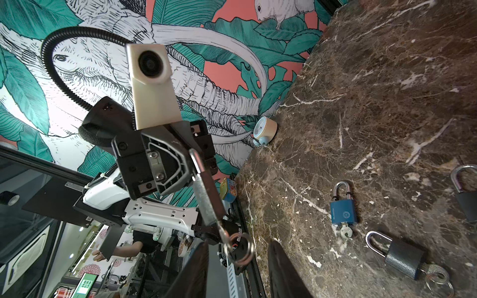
Which side of the small key at (x=433, y=269) is the blue padlock on, right or left? left
Applying a synthetic depth-of-field filter focused right near the lens, which would lose less detail, the blue padlock or the small key at (x=433, y=269)? the small key
As a diptych made by cutting this image in two, which panel shows the small key at (x=433, y=269), left or right? right
If a point cloud filter discards everything nearer than a cutoff distance, which of the blue padlock or the small key at (x=433, y=269) could survive while the other is cut? the blue padlock
For someone facing the lens head-on, which arm, right or left, could reach the blue padlock without crossing their body? left
